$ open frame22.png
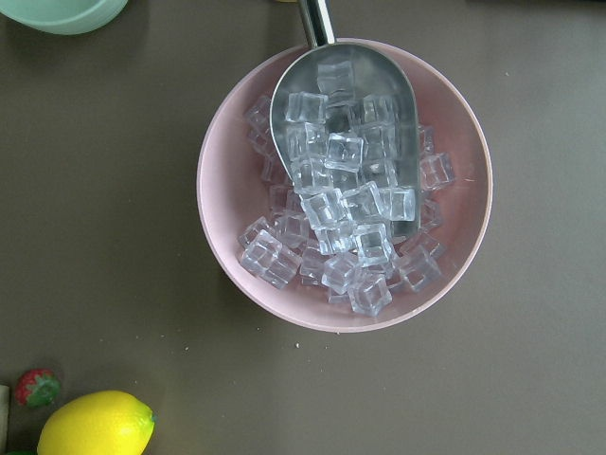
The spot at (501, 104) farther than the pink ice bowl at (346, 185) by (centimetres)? Roughly 8.5 cm farther from the camera.
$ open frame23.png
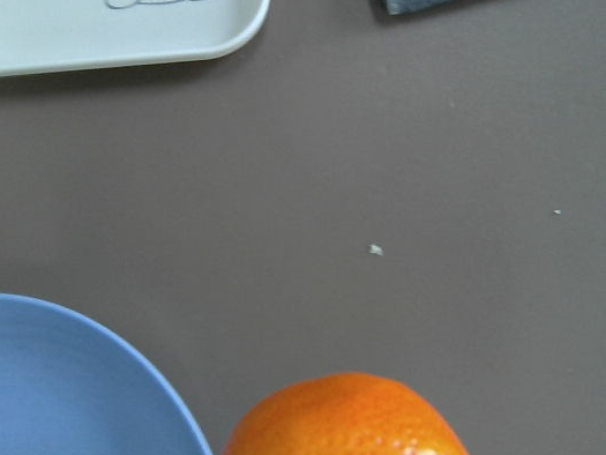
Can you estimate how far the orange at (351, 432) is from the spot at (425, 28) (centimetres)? My estimate is 20.7 cm.
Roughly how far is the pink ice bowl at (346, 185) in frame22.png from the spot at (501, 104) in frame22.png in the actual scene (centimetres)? Best guess: 18.9 cm.
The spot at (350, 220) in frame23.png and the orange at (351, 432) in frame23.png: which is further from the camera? Probably the spot at (350, 220) in frame23.png.
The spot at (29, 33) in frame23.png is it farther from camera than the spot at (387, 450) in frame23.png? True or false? True.
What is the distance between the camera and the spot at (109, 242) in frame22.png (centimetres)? Close to 39.7 cm.
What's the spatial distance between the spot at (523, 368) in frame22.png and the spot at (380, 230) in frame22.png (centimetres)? approx 20.3 cm
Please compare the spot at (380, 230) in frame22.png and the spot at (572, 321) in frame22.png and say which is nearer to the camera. The spot at (380, 230) in frame22.png, I think.
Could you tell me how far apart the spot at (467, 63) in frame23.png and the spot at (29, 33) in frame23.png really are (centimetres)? My estimate is 22.8 cm.
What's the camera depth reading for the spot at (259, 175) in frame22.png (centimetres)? Close to 37.2 cm.
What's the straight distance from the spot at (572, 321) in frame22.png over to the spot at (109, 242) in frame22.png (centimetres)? approx 41.7 cm
